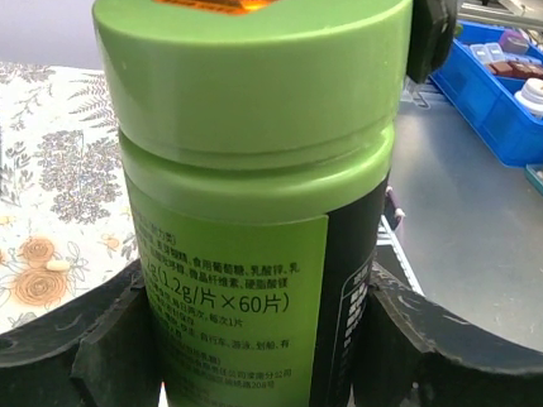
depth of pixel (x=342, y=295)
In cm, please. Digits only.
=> 9.0
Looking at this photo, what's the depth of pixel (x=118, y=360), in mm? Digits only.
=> 92
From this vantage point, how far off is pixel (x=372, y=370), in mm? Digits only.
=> 107
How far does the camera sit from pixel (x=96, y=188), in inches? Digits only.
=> 20.7
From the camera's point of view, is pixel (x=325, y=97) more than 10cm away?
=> no
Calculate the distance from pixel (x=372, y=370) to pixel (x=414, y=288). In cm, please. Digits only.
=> 43.8
